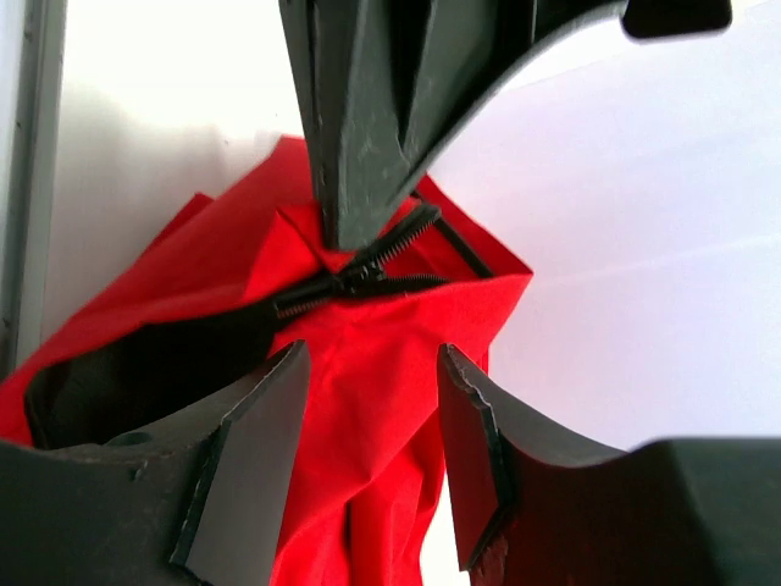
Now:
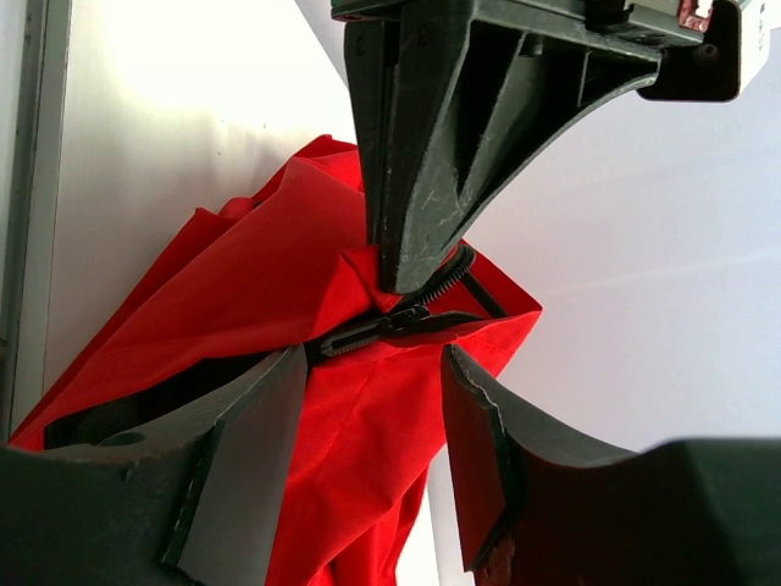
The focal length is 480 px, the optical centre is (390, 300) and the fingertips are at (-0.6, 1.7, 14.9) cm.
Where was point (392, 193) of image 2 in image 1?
[324, 143]
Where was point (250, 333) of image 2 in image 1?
[194, 295]
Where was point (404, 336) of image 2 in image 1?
[360, 298]
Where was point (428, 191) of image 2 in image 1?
[364, 139]
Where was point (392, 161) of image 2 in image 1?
[321, 110]
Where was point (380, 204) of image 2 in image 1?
[316, 157]
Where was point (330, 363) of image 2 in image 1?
[288, 328]
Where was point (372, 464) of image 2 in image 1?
[348, 436]
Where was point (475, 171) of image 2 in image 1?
[418, 118]
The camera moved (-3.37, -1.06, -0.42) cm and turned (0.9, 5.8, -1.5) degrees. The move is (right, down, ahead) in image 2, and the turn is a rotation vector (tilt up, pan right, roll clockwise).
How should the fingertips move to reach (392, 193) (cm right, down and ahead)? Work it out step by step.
Match in image 1: (324, 143)
Lens distortion: small
Without the rotation = (324, 143) rotated by (-0.9, -5.8, 1.5) degrees = (278, 146)
Shift in x = 278 - 392 = -114 px
Pixels from centre = 278 - 390 = -112 px
Depth = (focal length * move right - pixels from centre * move ahead) / shift = (480 * (-3.37) - (-112) * (-0.42)) / (-114) = (-1617.6 - 47.04) / (-114) = -1664.64 / (-114) = 14.6 cm
Right of the camera = (x - centre x) * depth / focal length = (392 - 390) * 14.6 / 480 = 0.1 cm
Down from the camera = (y - centre y) * depth / focal length = (193 - 300) * 14.6 / 480 = -3.3 cm
From the fingertips = (right, down, depth) - fingertips = (0.1, -3.3, 14.6) - (-0.6, 1.7, 14.9) = (0.7, -5.0, -0.3) cm
Would the fingertips close on that exact spot? no
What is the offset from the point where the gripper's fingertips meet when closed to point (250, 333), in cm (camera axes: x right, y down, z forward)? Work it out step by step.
Match in image 1: (194, 295)
Lens distortion: small
Without the rotation = (194, 295) rotated by (-0.9, -5.8, 1.5) degrees = (135, 296)
Shift in x = 135 - 250 = -115 px
Pixels from centre = 135 - 390 = -255 px
Depth = (focal length * move right - pixels from centre * move ahead) / shift = (480 * (-3.37) - (-255) * (-0.42)) / (-115) = (-1617.6 - 107.1) / (-115) = -1724.7 / (-115) = 15.0 cm
Right of the camera = (x - centre x) * depth / focal length = (250 - 390) * 15.0 / 480 = -4.4 cm
Down from the camera = (y - centre y) * depth / focal length = (333 - 300) * 15.0 / 480 = 1.0 cm
From the fingertips = (right, down, depth) - fingertips = (-4.4, 1.0, 15.0) - (-0.6, 1.7, 14.9) = (-3.8, -0.7, 0.1) cm
Would the fingertips close on that exact spot? maybe
